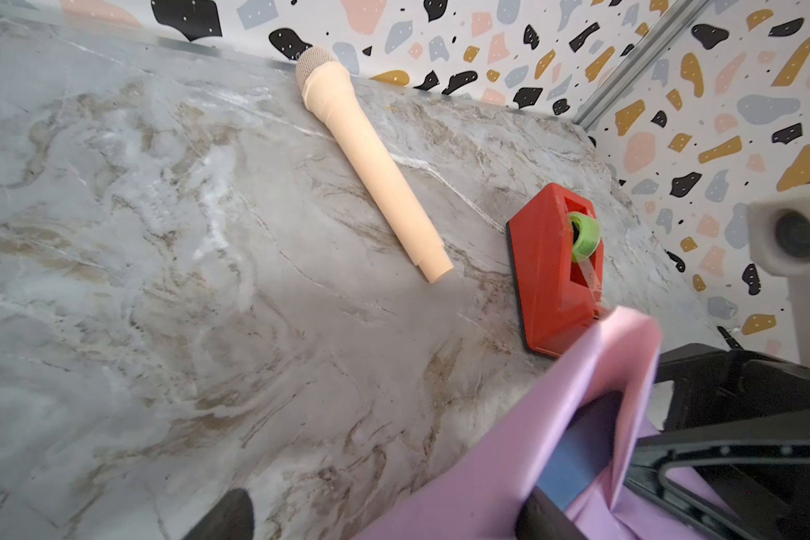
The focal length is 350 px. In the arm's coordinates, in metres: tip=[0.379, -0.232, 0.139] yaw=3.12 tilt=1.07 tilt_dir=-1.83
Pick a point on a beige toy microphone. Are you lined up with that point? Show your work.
Beige toy microphone: pixel (323, 77)
Spot straight below the gripper: (290, 530)
Gap right in the image: about -0.025 m, ignoring height (the point only appears right of the landing spot because of the viewpoint)
Gap up in the image: about 0.325 m
Image right, in the arm's axes = (cos(yaw), sin(yaw)) = (cos(3.12), sin(3.12)) = (-1.000, 0.022)
Image up, in the arm's axes = (-sin(yaw), cos(yaw)) = (-0.022, -1.000)
Move = gap right * image right + gap up * image up = -0.025 * (-1.000, 0.022) + 0.325 * (-0.022, -1.000) = (0.018, -0.326) m
Target = tip + move = (0.379, -0.232) + (0.018, -0.326) = (0.397, -0.558) m
Length of the move = sqrt(0.018^2 + (-0.326)^2) = 0.326 m
Lined up (within 0.02 m)? 0.326 >= 0.02, so no
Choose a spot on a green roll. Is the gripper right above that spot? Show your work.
Green roll: pixel (583, 224)
Spot straight below the gripper: (290, 530)
Gap right in the image: about 0.218 m
Gap up in the image: about 0.222 m
Image right, in the arm's axes = (cos(yaw), sin(yaw)) = (cos(3.12), sin(3.12)) = (-1.000, 0.022)
Image up, in the arm's axes = (-sin(yaw), cos(yaw)) = (-0.022, -1.000)
Move = gap right * image right + gap up * image up = 0.218 * (-1.000, 0.022) + 0.222 * (-0.022, -1.000) = (-0.223, -0.217) m
Target = tip + move = (0.379, -0.232) + (-0.223, -0.217) = (0.156, -0.449) m
Length of the move = sqrt((-0.223)^2 + (-0.217)^2) = 0.311 m
Lined up (within 0.02 m)? 0.311 >= 0.02, so no
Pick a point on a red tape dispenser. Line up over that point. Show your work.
Red tape dispenser: pixel (552, 233)
Spot straight below the gripper: (290, 530)
Gap right in the image: about 0.203 m
Gap up in the image: about 0.224 m
Image right, in the arm's axes = (cos(yaw), sin(yaw)) = (cos(3.12), sin(3.12)) = (-1.000, 0.022)
Image up, in the arm's axes = (-sin(yaw), cos(yaw)) = (-0.022, -1.000)
Move = gap right * image right + gap up * image up = 0.203 * (-1.000, 0.022) + 0.224 * (-0.022, -1.000) = (-0.208, -0.220) m
Target = tip + move = (0.379, -0.232) + (-0.208, -0.220) = (0.171, -0.452) m
Length of the move = sqrt((-0.208)^2 + (-0.220)^2) = 0.303 m
Already lined up (within 0.02 m)? 0.303 >= 0.02, so no
